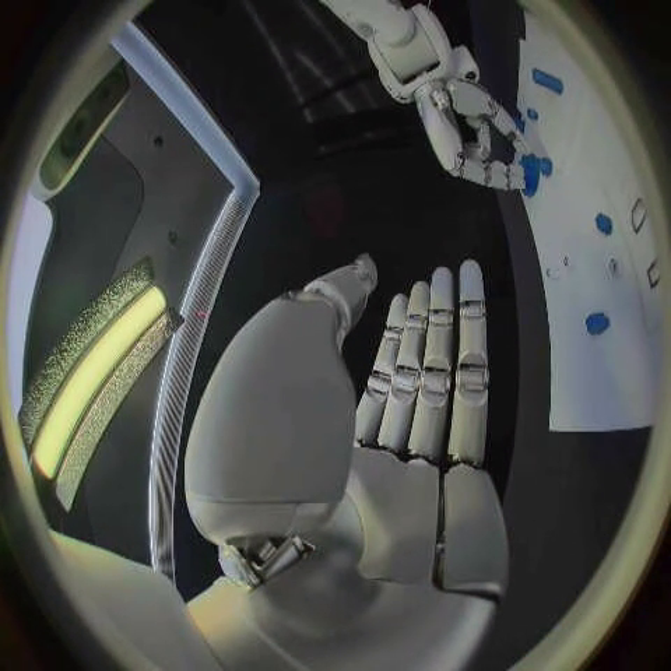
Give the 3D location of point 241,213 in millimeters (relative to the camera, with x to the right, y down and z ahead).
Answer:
(-833, -838, 1359)

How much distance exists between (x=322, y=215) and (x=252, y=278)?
0.545m

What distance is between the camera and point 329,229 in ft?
3.129

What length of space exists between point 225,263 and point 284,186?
0.688 meters

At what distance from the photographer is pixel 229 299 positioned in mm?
1175

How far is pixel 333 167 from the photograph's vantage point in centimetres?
112.7

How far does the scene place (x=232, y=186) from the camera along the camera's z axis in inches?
49.88

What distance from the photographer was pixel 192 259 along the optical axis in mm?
1131

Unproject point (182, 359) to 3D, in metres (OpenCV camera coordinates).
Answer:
(-1.144, 0.148, 1.093)

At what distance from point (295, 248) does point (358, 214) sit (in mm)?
386

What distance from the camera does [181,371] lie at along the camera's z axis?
3.560 ft

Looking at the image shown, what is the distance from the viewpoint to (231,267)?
1287mm

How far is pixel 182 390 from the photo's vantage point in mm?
1087

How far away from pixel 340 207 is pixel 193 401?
56.35 inches

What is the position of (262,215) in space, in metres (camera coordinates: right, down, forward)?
(-0.603, -0.756, 1.307)

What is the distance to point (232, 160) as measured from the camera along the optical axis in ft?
3.682

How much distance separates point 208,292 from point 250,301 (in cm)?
49.9

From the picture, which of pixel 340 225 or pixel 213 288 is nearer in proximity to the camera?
pixel 340 225

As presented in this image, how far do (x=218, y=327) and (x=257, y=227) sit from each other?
0.675 m
